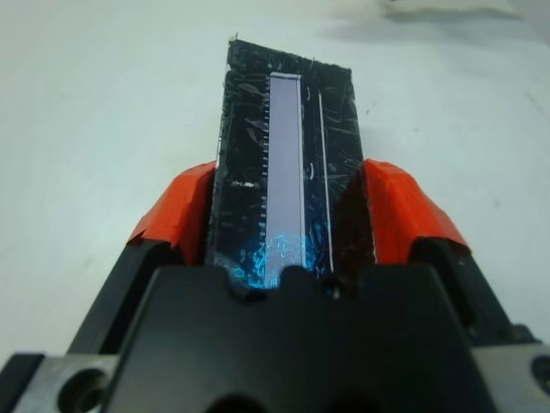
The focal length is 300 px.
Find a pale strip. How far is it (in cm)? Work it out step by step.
Location: (286, 161)
Endpoints: (267, 179), (303, 179)
Size in pixels = 303 - 267 = 36 px
Physical size ~ 1.3 cm
Distance = focal length * physical size / size in pixels = 300 * 1.3 / 36 = 10.8 cm
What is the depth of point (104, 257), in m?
0.122
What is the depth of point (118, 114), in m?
0.169
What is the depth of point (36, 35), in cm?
20.9
